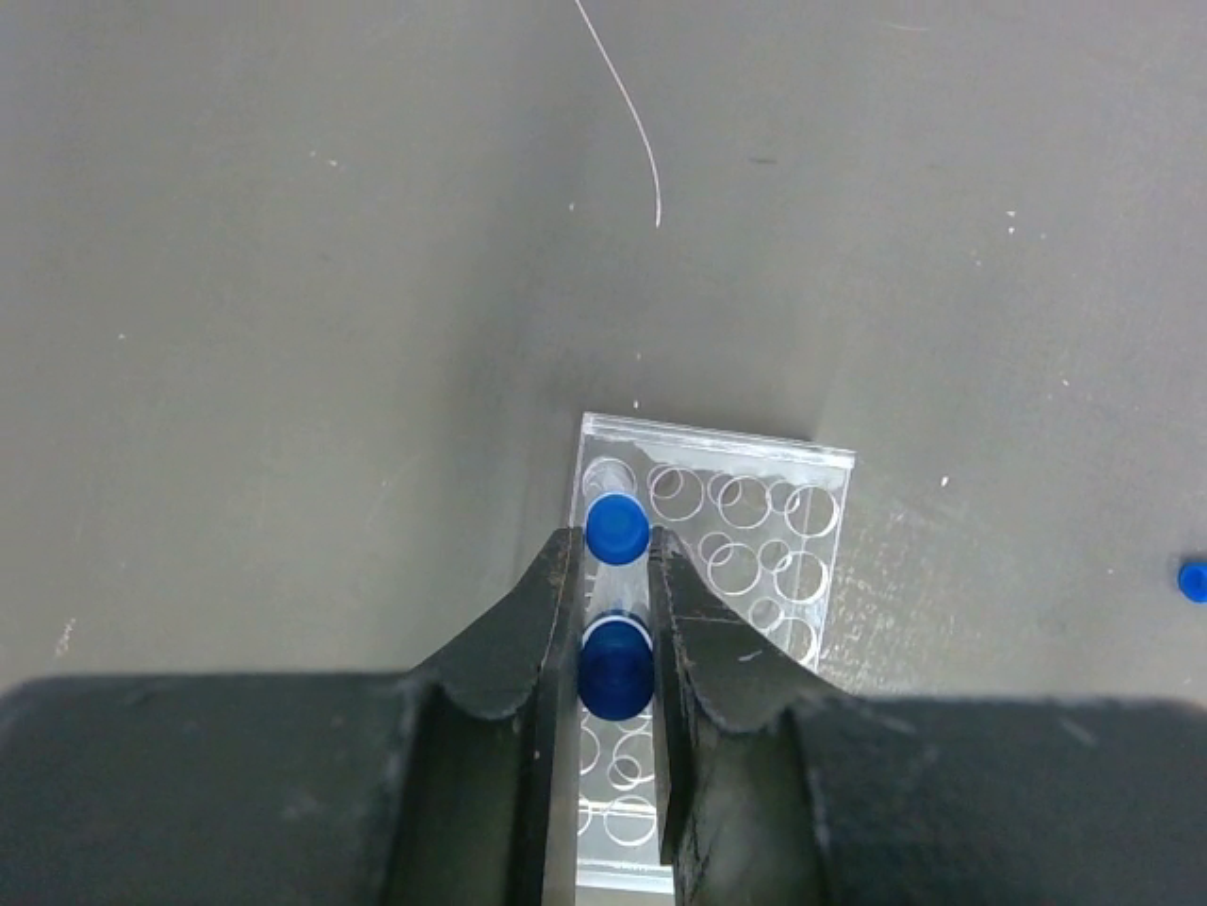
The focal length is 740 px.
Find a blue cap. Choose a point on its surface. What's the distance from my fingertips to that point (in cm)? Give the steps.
Where the fingertips would meet: at (617, 549), depth ≈ 14.9 cm
Blue cap: at (617, 527), depth ≈ 14.2 cm
Forward = object depth - fingertip depth = 14.2 - 14.9 = -0.7 cm
Right of the fingertips ≈ 0.0 cm
Down from the fingertips ≈ -0.5 cm
Distance = √(forward² + right² + down²) = √((-0.7)² + 0.0² + (-0.5)²) = 0.9 cm
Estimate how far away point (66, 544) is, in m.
0.225
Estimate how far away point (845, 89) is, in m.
0.230
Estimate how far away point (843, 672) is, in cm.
24.5
